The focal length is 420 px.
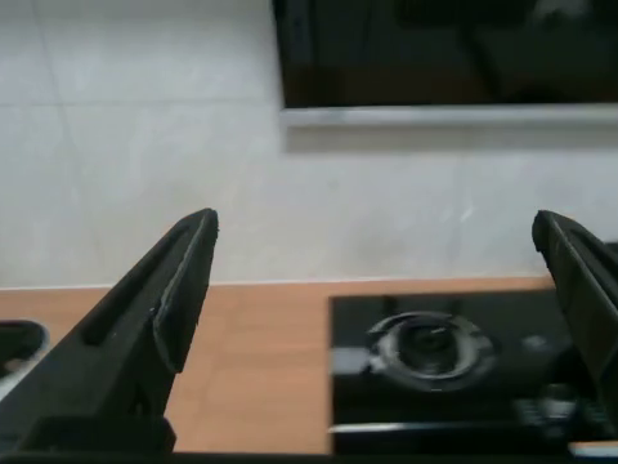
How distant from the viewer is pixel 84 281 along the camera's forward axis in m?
1.01

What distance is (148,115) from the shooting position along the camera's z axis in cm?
84.5

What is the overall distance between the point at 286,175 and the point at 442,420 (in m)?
0.54

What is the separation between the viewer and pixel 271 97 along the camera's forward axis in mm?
822

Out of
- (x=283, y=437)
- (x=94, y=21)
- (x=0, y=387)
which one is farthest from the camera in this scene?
(x=94, y=21)

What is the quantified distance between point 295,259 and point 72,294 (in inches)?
18.67

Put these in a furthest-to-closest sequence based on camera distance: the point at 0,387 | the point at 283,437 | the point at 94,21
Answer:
the point at 94,21, the point at 283,437, the point at 0,387

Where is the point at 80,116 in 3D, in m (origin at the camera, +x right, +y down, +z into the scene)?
(-0.439, -0.223, 0.851)

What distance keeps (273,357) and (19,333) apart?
36.0 cm

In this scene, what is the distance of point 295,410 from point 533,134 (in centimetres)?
66.9

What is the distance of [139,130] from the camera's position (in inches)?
33.79

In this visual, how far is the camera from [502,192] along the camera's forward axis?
854 millimetres

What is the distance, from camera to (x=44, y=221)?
0.95 m

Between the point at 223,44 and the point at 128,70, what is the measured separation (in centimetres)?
18.6

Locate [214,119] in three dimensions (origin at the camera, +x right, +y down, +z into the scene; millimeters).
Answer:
(-183, -221, 843)

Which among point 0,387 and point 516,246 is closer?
point 0,387

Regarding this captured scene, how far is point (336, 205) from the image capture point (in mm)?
899

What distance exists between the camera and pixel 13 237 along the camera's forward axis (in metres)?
0.97

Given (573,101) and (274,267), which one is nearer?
(573,101)

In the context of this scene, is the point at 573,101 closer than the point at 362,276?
Yes

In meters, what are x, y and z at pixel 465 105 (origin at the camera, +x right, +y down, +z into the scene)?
(0.281, -0.228, 0.728)

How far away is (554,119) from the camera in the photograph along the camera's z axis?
738 millimetres

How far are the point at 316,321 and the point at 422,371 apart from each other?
0.23 metres
